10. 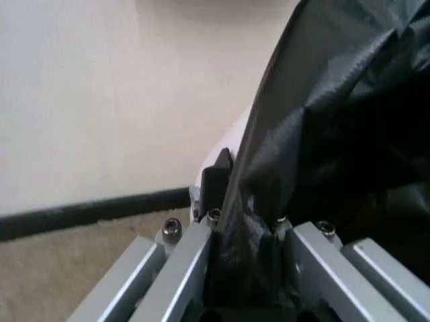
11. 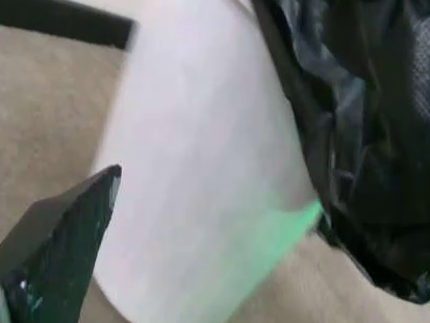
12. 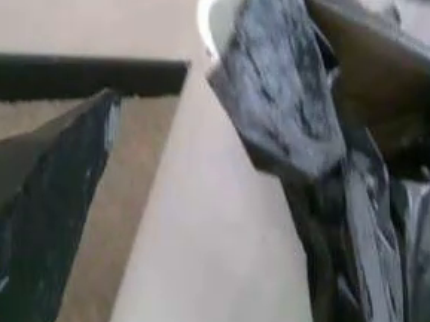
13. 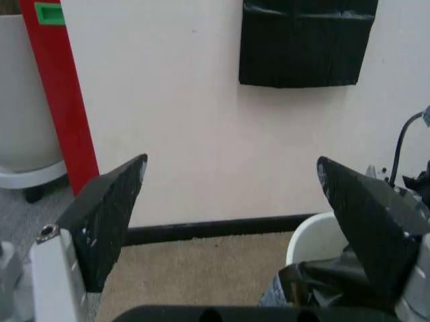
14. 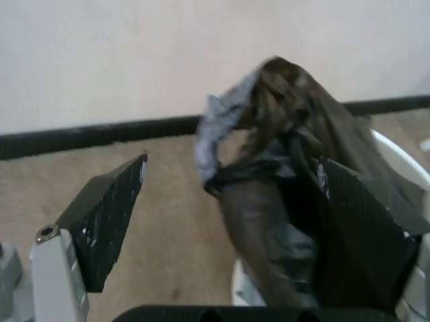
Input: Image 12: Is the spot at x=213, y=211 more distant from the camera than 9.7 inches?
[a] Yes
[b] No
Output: a
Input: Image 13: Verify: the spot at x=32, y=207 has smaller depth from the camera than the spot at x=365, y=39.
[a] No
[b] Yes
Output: a
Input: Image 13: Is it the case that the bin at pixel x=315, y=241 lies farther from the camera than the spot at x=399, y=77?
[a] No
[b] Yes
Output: a
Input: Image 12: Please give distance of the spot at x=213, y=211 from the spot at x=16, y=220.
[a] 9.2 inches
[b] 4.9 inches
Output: a
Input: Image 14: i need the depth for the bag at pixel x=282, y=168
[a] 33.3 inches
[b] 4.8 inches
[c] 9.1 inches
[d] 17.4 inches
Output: c
